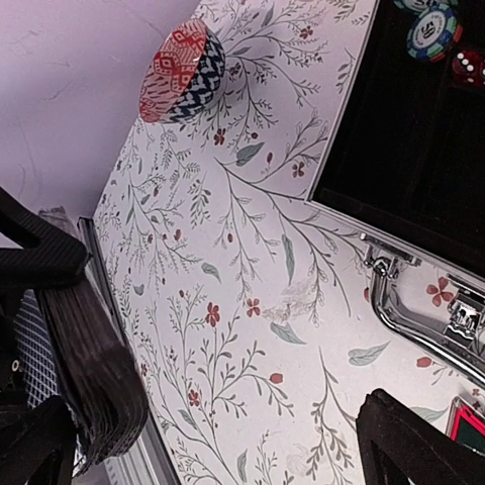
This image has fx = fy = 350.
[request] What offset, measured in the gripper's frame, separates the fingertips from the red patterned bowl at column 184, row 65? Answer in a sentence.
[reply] The move that takes the tool tip to the red patterned bowl, in its own frame, is 31 mm left, 115 mm up and 340 mm forward.
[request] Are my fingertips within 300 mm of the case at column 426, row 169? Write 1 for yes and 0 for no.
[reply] 1
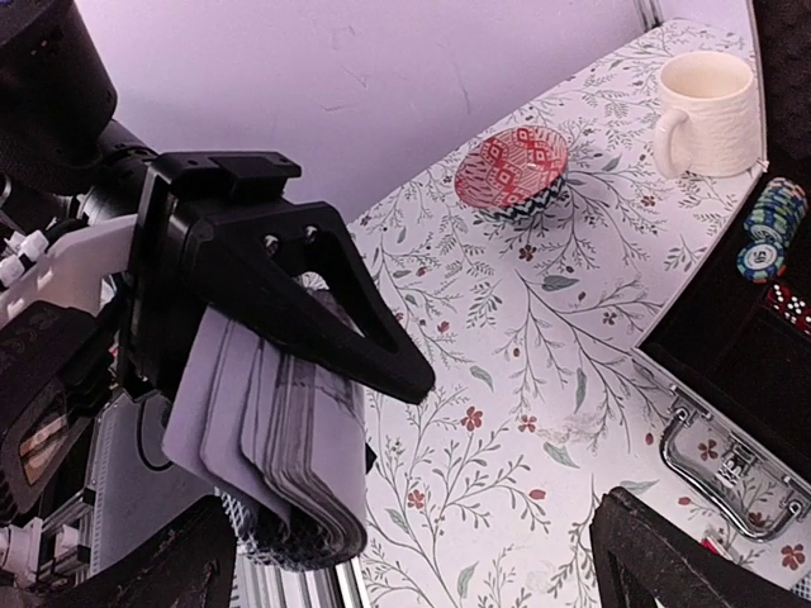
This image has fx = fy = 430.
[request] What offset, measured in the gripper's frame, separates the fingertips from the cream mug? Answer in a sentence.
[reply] The move that takes the tool tip to the cream mug, in its own frame, is 250 mm right, 100 mm up and 252 mm forward.
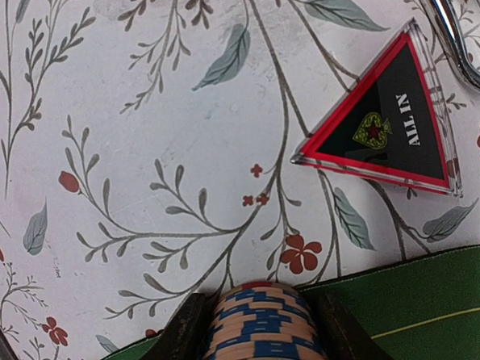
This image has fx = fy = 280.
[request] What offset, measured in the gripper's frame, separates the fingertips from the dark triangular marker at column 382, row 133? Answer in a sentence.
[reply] The move that takes the tool tip to the dark triangular marker, in its own frame, is 40 mm right, 60 mm up and 20 mm forward.
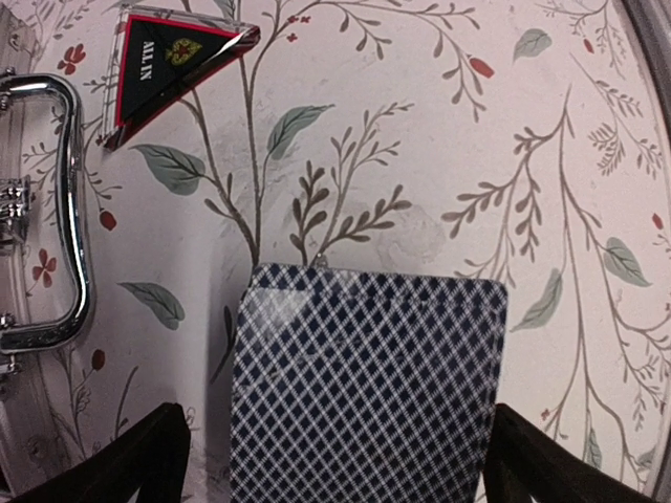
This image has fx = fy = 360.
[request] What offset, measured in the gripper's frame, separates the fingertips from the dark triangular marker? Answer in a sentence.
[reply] The move that takes the tool tip to the dark triangular marker, in its own frame, is 63 mm left, 106 mm up and 69 mm forward.
